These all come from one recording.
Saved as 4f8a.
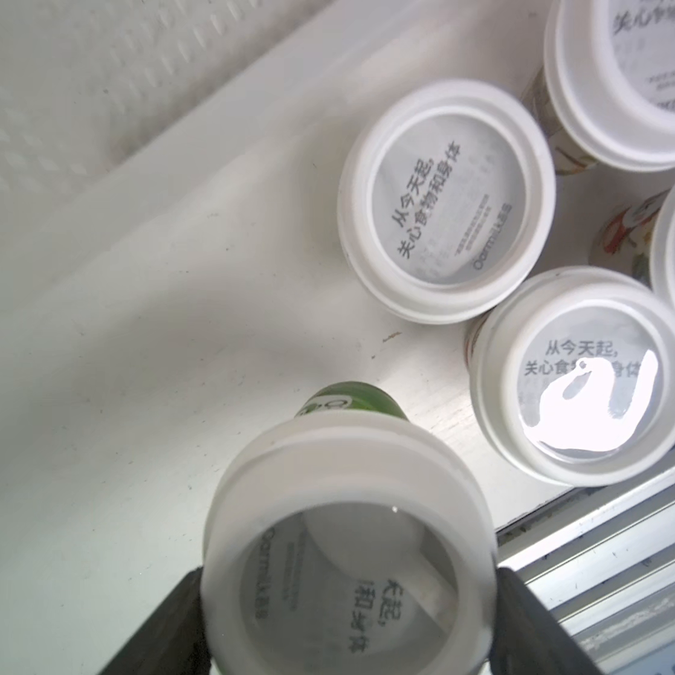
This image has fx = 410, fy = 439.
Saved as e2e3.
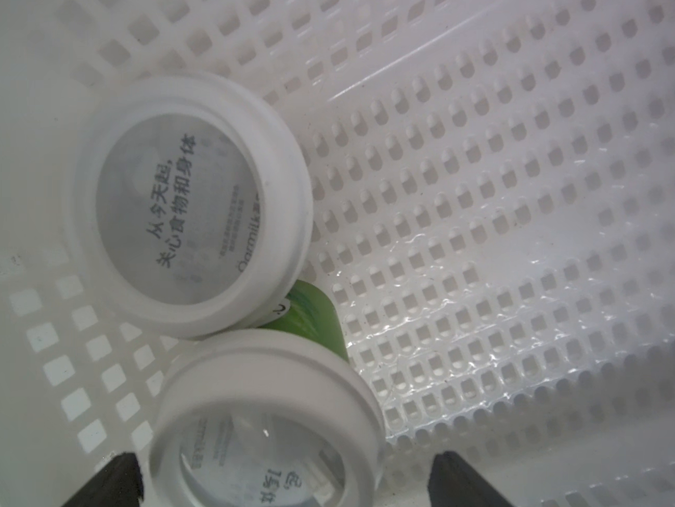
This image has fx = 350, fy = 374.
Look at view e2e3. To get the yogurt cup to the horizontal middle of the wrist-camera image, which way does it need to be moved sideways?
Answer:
right
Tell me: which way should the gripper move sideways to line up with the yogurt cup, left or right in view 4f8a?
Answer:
right
